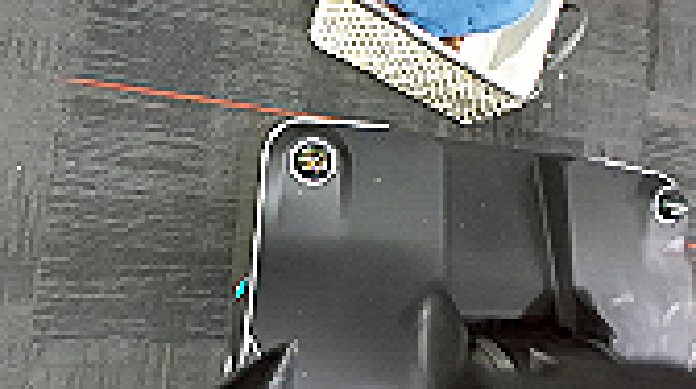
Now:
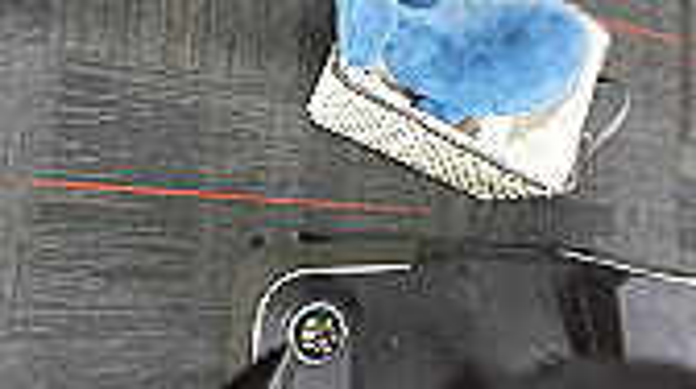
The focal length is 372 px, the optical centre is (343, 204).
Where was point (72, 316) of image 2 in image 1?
[101, 197]
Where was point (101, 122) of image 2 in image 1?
[128, 31]
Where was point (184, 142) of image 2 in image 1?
[199, 54]
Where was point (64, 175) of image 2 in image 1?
[96, 76]
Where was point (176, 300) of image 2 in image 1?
[190, 190]
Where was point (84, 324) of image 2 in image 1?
[111, 204]
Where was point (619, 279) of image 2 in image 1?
[567, 160]
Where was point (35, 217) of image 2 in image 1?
[70, 109]
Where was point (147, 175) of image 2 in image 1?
[166, 80]
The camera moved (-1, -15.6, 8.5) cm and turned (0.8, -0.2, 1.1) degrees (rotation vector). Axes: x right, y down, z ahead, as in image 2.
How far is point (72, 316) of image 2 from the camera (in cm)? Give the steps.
Match in image 1: (101, 197)
Lens distortion: small
Corrected for the turn = (101, 197) rotated by (-0.8, 0.2, -1.1) degrees = (103, 207)
Disparity in y = 207 - 316 = -109 px
Pixels from centre = 207 - 204 = 3 px
Depth = (focal length · move down - pixels from centre · move ahead) / disparity = (372 · (-15.6) - 3 · 8.5) / (-109) = (-5803.2 - 25.5) / (-109) = -5828.7 / (-109) = 53.5 cm
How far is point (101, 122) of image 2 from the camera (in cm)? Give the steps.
Match in image 1: (128, 31)
Lens distortion: small
Corrected for the turn = (128, 31) rotated by (-0.8, 0.2, -1.1) degrees = (128, 42)
Disparity in y = 42 - 122 = -80 px
Pixels from centre = 42 - 204 = -162 px
Depth = (focal length · move down - pixels from centre · move ahead) / disparity = (372 · (-15.6) - (-162) · 8.5) / (-80) = (-5803.2 - (-1377)) / (-80) = -4426.2 / (-80) = 55.3 cm
